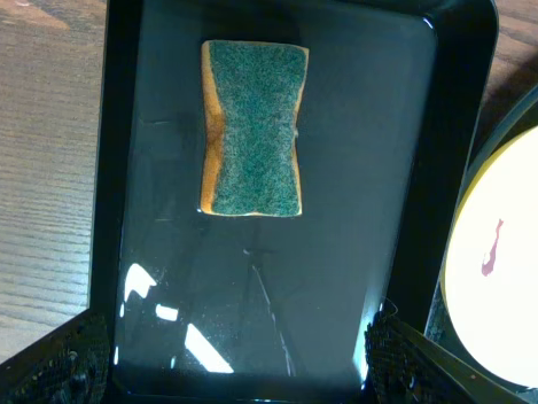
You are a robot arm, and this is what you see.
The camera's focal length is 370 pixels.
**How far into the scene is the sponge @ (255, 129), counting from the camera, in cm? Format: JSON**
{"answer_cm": 18.7}

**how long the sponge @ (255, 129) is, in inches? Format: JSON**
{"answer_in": 3.5}

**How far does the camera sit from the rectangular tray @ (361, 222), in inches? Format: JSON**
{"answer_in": 9.3}

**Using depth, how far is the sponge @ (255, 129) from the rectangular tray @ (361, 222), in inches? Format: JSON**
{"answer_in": 3.9}

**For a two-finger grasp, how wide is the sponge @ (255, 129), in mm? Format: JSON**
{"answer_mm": 49}

